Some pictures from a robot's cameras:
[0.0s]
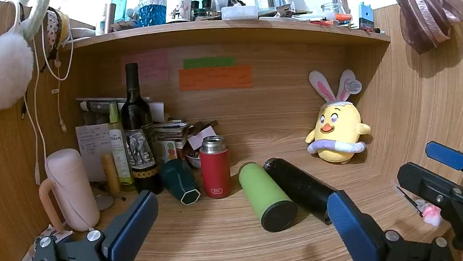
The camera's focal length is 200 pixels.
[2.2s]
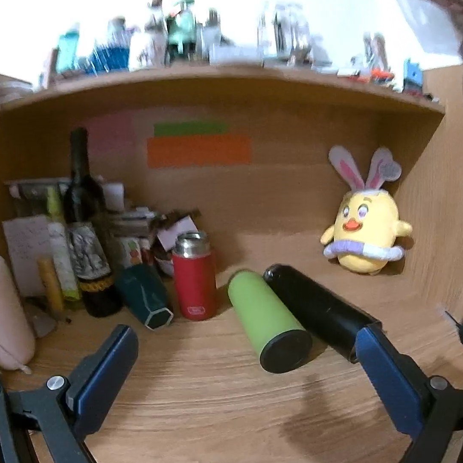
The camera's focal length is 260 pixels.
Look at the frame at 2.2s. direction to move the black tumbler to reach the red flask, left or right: left
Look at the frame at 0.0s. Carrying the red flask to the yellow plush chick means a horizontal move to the right in the frame.
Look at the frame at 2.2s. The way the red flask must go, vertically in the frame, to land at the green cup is down.
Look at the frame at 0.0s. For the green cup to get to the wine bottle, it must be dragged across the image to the left.
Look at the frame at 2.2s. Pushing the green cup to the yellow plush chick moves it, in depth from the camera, farther
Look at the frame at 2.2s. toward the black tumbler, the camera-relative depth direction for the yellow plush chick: closer
